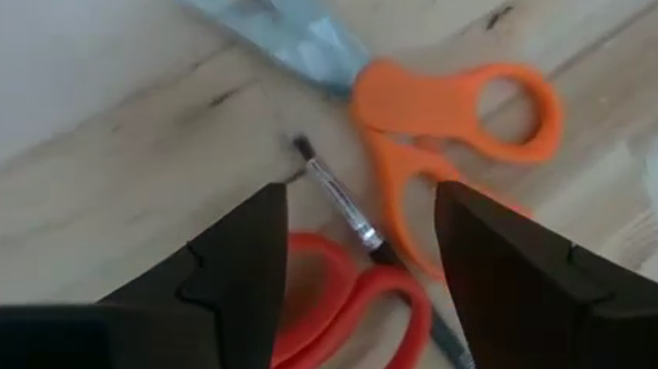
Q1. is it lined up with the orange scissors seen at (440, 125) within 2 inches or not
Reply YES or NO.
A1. YES.

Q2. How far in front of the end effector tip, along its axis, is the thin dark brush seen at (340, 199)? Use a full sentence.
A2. Along where the gripper points, the separation between its tips and the thin dark brush seen at (340, 199) is 1.8 centimetres.

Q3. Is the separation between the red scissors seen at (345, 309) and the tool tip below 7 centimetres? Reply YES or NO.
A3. YES.

